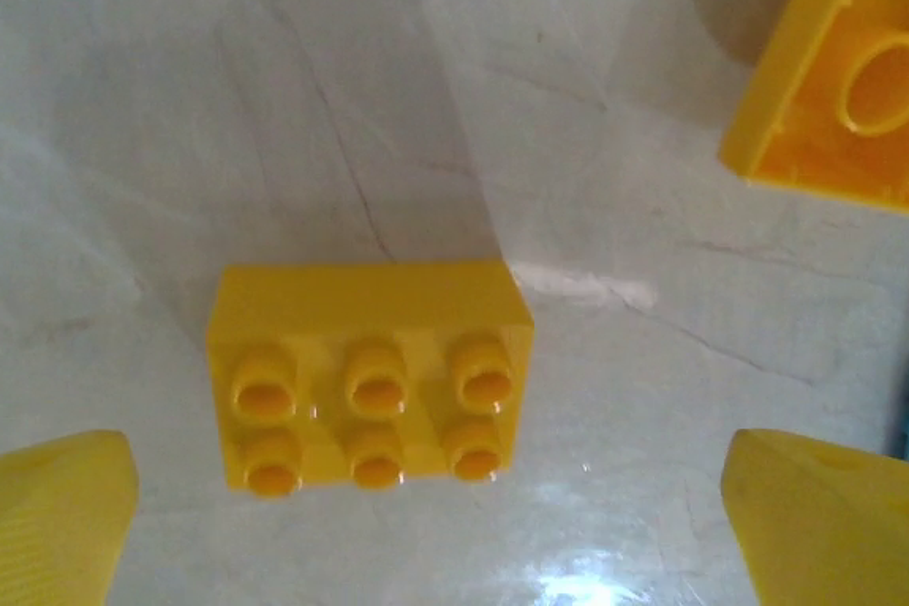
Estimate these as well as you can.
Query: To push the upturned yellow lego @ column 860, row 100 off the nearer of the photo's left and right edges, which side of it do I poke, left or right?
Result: left
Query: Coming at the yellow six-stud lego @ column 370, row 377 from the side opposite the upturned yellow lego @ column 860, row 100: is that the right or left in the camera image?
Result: left
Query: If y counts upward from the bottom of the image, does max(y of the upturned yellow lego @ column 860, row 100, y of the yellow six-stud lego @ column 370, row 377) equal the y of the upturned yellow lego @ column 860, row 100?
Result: yes
